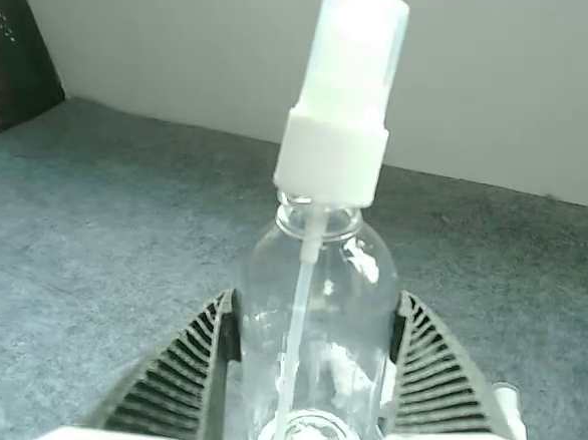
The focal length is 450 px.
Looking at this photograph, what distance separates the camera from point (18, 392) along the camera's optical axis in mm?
319

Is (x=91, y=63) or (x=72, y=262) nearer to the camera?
(x=72, y=262)

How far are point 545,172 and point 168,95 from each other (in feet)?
1.55

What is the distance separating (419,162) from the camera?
49.1 cm

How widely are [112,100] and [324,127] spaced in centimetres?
67.8

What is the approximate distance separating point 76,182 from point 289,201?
0.50 metres

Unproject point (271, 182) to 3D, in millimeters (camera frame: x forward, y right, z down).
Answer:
(502, -25, -41)

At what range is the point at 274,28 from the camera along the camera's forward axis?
0.48m

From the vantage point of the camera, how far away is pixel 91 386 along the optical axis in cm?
31.8

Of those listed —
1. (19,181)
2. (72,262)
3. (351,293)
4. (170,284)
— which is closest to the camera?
(351,293)

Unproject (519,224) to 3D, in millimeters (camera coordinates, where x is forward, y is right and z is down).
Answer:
(411, 208, 4)

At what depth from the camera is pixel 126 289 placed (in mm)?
389

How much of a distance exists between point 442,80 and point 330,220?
378mm

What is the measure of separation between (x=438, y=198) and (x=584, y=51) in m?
0.17

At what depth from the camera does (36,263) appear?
0.43 meters

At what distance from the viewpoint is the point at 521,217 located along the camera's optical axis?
418mm

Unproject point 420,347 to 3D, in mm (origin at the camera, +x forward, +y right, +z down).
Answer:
(101, 28, 29)

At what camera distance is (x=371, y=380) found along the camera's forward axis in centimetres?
11.4

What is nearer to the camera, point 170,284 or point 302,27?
point 170,284

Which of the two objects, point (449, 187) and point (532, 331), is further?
point (449, 187)

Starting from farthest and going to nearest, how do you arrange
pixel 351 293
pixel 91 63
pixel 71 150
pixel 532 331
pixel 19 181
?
pixel 91 63, pixel 71 150, pixel 19 181, pixel 532 331, pixel 351 293

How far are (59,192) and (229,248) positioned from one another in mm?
232

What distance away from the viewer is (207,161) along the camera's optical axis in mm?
548
